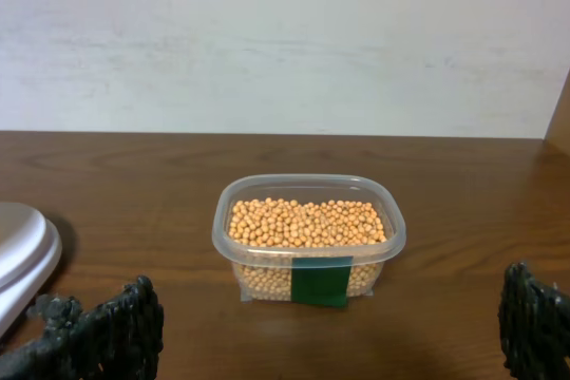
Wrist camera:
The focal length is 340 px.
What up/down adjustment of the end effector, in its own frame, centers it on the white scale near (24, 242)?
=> Move the gripper 9.1 centimeters down.
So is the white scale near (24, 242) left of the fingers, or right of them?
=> I'm going with left.
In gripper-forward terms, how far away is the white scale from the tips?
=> 17.0 centimeters or so.
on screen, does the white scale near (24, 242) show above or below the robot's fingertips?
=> The white scale near (24, 242) appears above the robot's fingertips in the shot.
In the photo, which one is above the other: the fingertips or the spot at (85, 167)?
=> In the photo, the spot at (85, 167) is above the fingertips.
